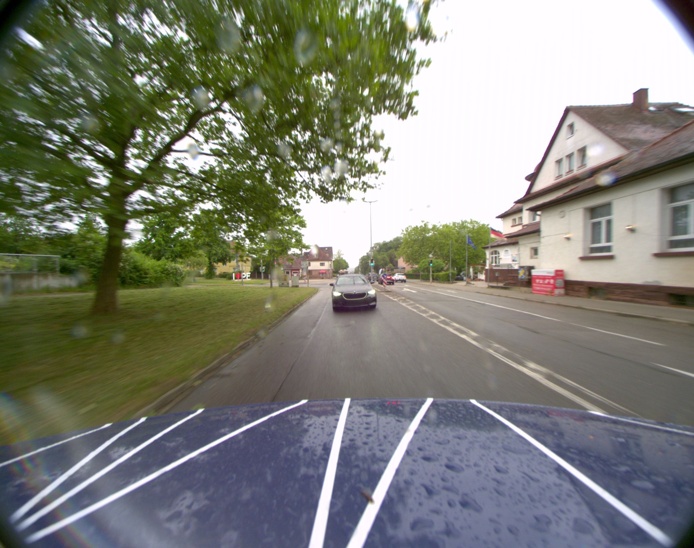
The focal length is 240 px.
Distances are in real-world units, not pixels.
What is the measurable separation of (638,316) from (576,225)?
6433mm

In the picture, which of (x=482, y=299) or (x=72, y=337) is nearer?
(x=72, y=337)

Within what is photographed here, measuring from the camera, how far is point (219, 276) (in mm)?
63645

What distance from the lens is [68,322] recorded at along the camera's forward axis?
22.1 feet

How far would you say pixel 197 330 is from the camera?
6548mm

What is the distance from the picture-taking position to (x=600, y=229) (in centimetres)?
1187

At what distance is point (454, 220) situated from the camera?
4978 centimetres

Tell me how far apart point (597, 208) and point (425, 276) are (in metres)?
29.3

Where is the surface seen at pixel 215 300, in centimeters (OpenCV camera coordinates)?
(-680, 120, 1244)

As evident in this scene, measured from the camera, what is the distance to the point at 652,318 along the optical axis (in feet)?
25.3

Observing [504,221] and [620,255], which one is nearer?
[620,255]

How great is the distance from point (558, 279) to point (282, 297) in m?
15.9

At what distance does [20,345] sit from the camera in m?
4.88

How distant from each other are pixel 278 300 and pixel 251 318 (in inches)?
226

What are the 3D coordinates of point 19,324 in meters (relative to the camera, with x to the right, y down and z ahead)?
(-8.51, 1.23, 6.32)

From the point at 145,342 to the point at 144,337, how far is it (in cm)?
67

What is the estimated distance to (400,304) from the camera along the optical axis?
11.9 meters

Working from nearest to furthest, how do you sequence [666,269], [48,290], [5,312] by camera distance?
[5,312] < [666,269] < [48,290]

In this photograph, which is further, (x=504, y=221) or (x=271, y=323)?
(x=504, y=221)

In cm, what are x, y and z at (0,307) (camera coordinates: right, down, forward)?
(-1100, 98, 771)

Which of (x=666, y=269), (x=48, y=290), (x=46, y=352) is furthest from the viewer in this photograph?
(x=48, y=290)

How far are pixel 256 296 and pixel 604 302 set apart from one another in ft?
58.4

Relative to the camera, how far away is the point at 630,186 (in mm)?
10073
